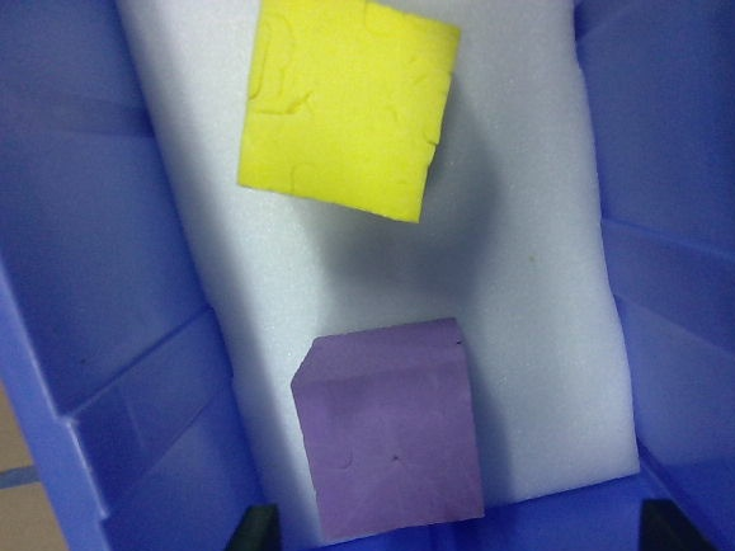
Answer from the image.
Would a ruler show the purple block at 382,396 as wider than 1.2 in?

yes

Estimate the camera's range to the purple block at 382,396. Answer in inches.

I'd say 7.7 in.

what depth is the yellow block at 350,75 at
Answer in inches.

Somewhere near 6.8 in.

